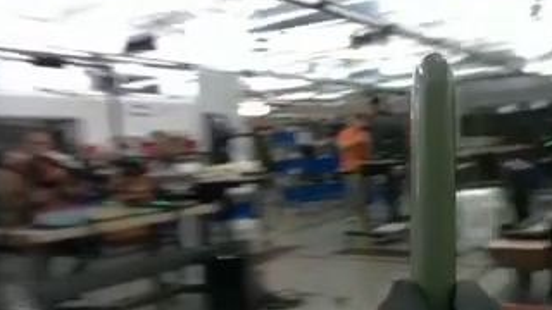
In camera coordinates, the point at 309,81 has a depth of 19.1ft.
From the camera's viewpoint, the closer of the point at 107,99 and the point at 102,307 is the point at 102,307.
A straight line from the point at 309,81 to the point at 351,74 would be 1.4ft long.
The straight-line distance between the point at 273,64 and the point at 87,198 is 7.6ft.
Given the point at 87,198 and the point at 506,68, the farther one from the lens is the point at 506,68.
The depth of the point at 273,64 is 19.0ft.
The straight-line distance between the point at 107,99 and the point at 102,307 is 7.0ft.
